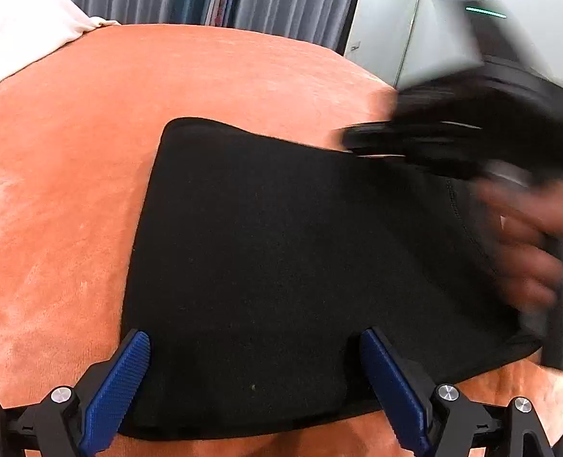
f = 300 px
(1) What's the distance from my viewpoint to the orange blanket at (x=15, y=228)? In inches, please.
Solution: 5.8 in
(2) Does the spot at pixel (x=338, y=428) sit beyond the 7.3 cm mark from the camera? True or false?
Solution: True
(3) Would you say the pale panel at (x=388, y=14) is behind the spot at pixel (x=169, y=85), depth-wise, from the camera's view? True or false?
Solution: True
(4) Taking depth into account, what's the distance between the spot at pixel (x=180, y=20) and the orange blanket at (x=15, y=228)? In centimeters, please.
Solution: 208.7 cm
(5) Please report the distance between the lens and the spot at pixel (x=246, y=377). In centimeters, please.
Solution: 11.2 cm
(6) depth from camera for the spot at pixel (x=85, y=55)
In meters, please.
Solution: 0.528 m
